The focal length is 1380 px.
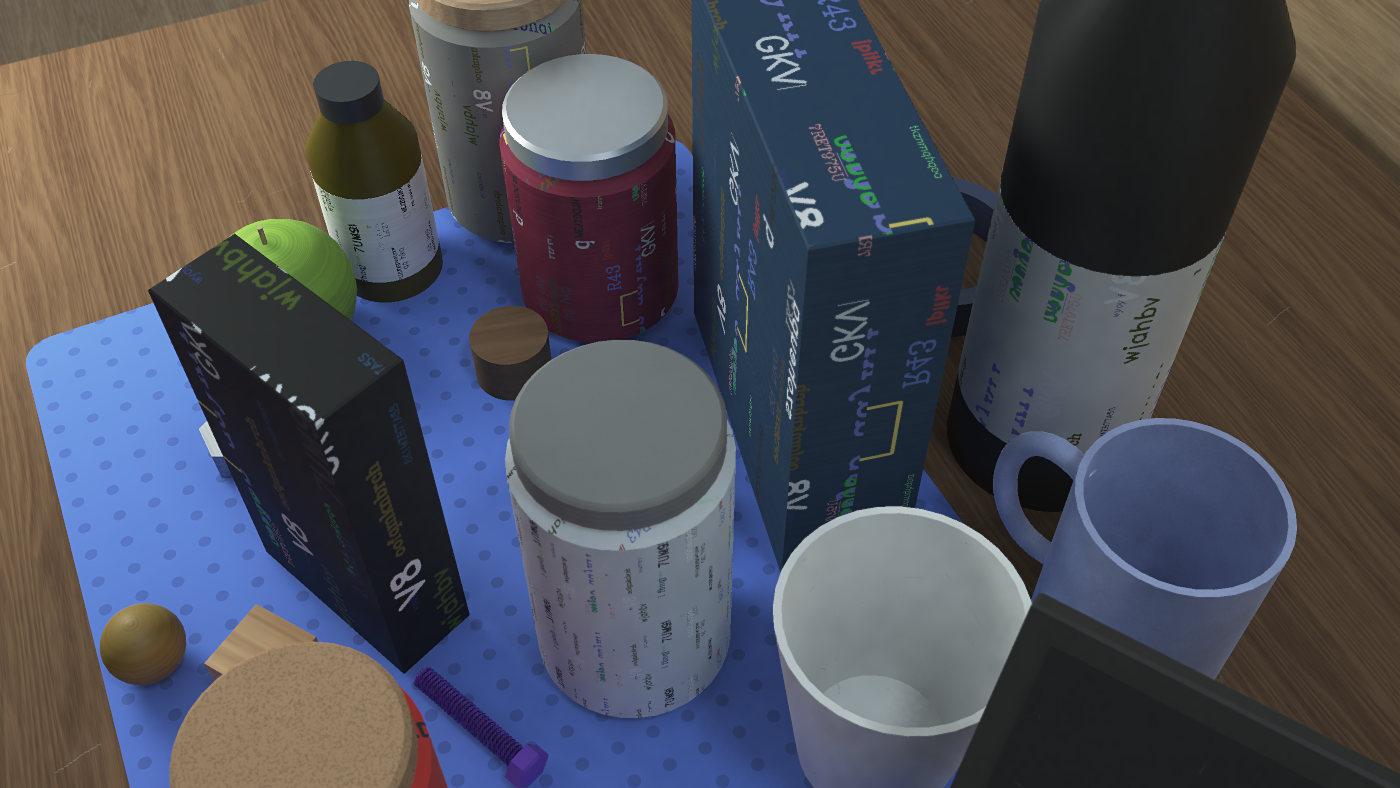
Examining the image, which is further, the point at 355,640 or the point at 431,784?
the point at 355,640

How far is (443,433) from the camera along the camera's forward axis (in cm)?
66.2

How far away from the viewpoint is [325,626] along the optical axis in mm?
596

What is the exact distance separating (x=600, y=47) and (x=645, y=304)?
0.793 feet

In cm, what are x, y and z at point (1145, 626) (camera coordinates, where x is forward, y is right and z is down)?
(50.2, 16.2, 8.4)

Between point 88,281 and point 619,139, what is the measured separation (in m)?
0.314

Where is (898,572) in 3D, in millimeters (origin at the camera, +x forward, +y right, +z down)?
(530, 76, 68)

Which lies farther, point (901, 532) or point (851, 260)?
point (901, 532)

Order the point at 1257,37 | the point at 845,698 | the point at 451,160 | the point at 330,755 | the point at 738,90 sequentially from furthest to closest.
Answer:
1. the point at 451,160
2. the point at 845,698
3. the point at 738,90
4. the point at 1257,37
5. the point at 330,755

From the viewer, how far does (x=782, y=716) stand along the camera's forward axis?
0.569m

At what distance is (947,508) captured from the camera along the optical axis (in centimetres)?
63.4

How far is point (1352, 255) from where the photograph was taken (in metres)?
0.736

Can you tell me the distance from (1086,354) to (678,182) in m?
0.297

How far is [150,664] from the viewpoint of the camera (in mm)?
559

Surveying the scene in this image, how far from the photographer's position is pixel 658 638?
1.691 feet

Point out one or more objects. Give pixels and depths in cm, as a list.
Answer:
- bolt (484,729): 55.3 cm
- mug (1161,526): 57.7 cm

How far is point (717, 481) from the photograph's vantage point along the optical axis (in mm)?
478

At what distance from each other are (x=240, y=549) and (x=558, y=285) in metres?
0.189
